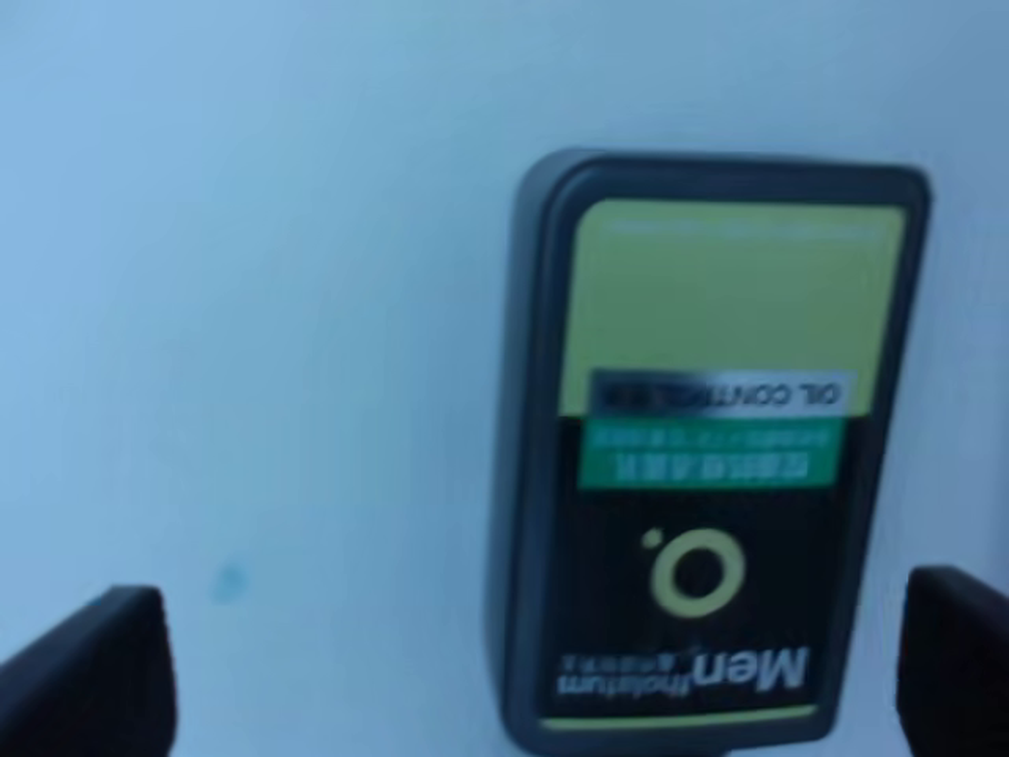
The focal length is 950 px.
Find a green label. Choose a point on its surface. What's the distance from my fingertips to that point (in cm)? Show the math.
Where the fingertips would meet: pixel (540, 629), depth ~ 12.0 cm
Green label: pixel (628, 453), depth ~ 19.0 cm
Ahead = object depth - fingertip depth = 19.0 - 12.0 = 7.0 cm
Right of the fingertips ~ 2.0 cm
Down from the fingertips ~ -1.7 cm
Straight-line distance = sqrt(ahead**2 + right**2 + down**2) = sqrt(7.0**2 + 2.0**2 + (-1.7)**2) = 7.5 cm
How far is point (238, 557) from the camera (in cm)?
20.6
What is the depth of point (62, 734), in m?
0.09
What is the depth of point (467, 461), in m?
0.21
